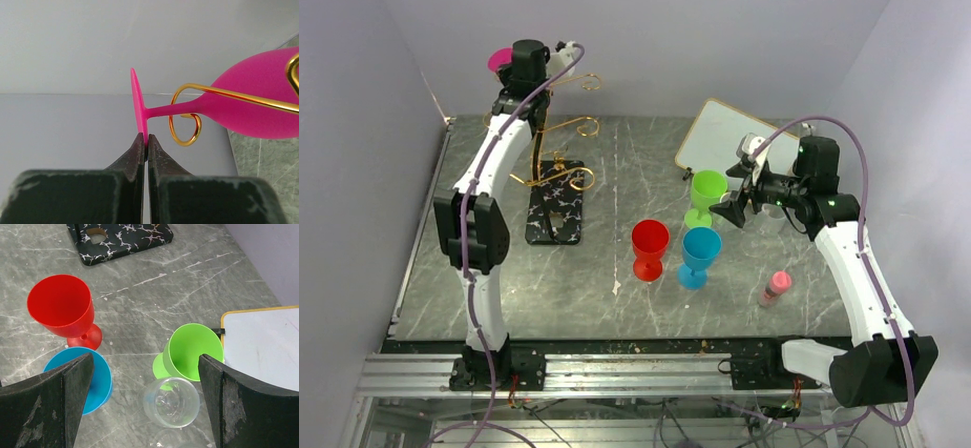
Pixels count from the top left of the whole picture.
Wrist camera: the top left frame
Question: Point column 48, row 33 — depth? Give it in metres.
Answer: Around 0.266 metres

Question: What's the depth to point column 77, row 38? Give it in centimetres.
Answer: Around 28.1 centimetres

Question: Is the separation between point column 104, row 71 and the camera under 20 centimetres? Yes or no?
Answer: No

